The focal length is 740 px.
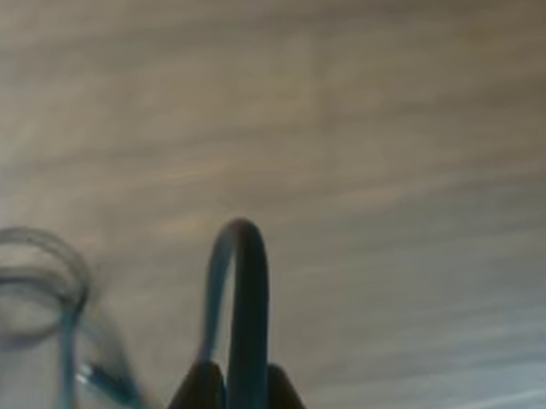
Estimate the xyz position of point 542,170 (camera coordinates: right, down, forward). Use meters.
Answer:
(0.153, -0.020, 0.428)

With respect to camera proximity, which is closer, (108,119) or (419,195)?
(108,119)

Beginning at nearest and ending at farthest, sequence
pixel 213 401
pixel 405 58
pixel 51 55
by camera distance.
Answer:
pixel 213 401, pixel 51 55, pixel 405 58

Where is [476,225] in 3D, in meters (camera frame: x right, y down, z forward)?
(0.114, 0.011, 0.425)

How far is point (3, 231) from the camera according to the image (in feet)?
1.280

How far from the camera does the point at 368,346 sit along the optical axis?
1.379 ft

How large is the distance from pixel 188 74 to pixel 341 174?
0.101 meters

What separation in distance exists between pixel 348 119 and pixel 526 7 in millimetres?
123

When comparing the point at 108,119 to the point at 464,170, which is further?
the point at 464,170

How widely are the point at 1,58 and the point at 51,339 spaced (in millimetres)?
152

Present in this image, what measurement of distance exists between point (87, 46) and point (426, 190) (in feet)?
0.664

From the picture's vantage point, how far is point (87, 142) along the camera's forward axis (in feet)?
1.290

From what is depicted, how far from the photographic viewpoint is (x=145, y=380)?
40.5cm

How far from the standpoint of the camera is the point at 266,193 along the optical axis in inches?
16.05

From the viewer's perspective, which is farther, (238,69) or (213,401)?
(238,69)

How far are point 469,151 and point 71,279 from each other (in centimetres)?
23.0

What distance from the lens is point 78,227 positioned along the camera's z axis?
395 mm

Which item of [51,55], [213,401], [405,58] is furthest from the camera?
[405,58]

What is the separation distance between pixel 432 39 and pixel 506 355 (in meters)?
0.182

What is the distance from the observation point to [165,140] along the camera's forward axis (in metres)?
0.399

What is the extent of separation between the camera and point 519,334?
16.99 inches

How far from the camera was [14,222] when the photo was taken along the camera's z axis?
391mm

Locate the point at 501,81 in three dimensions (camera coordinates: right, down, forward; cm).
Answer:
(13.0, -7.1, 42.2)
